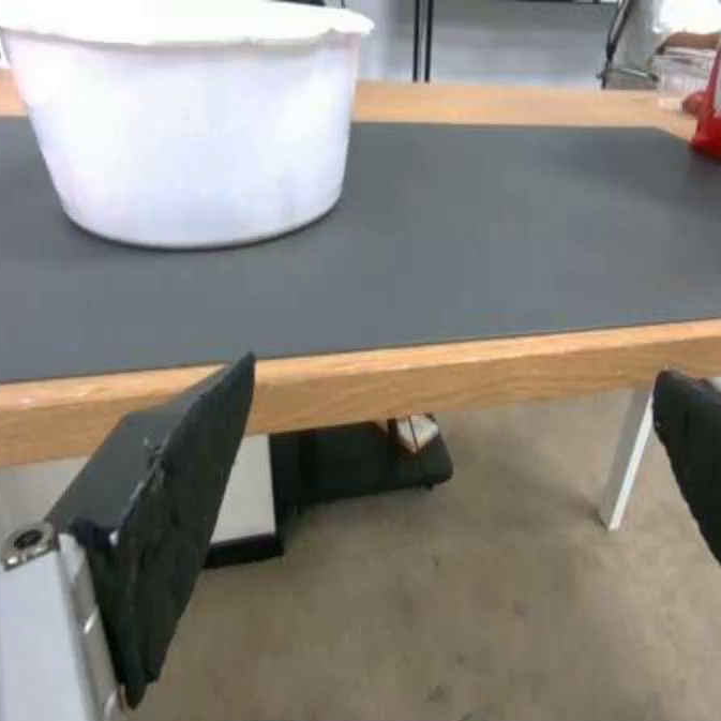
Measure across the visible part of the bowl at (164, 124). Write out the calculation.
Actual size ~ 18.1 cm
Endpoints: (31, 124), (349, 124)
Size in pixels = 349 - 31 = 318 px
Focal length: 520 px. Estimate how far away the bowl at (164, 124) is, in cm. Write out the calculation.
Distance from the camera = focal length * actual size / size in pixels = 520 * 18.1 / 318 = 29.6 cm
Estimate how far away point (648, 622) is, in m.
1.08
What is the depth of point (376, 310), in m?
0.28
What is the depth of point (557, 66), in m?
3.20
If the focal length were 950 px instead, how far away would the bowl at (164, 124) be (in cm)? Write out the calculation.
Distance from the camera = focal length * actual size / size in pixels = 950 * 18.1 / 318 = 54.1 cm
